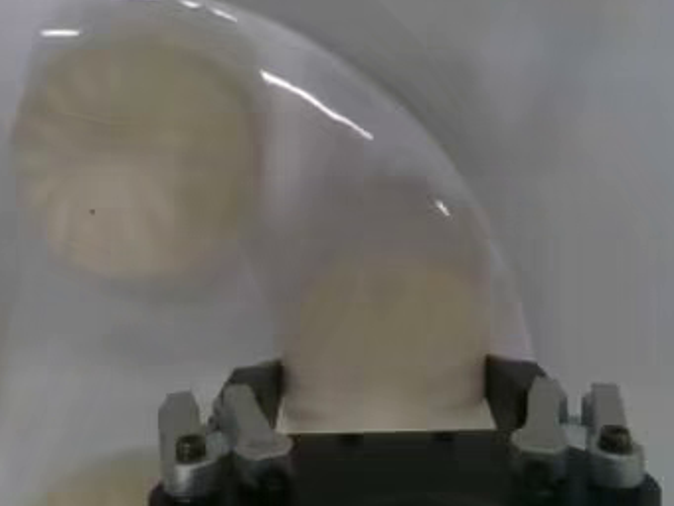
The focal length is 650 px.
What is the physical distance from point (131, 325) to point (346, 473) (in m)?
0.123

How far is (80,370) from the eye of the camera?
9.65 inches

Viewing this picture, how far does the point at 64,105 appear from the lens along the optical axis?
23.0 centimetres

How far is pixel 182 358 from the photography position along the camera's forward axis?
249 millimetres

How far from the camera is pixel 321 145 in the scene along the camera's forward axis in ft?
0.804

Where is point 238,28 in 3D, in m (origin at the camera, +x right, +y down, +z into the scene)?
(-0.035, -0.081, 0.234)

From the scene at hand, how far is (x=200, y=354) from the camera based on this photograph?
0.252 metres

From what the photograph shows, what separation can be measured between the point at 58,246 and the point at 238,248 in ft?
0.211

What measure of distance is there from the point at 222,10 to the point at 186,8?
12 millimetres

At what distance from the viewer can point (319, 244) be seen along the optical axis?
253 millimetres

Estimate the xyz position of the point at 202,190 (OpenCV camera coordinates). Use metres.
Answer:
(-0.049, -0.023, 0.239)

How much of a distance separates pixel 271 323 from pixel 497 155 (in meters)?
0.115

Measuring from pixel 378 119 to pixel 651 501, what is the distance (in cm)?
15.6

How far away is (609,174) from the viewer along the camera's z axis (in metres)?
0.272

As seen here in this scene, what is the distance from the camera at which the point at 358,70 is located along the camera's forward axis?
25.9cm

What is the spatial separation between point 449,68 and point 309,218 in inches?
3.36

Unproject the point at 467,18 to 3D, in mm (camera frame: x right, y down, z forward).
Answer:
(54, -97, 265)

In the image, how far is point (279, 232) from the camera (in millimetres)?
251
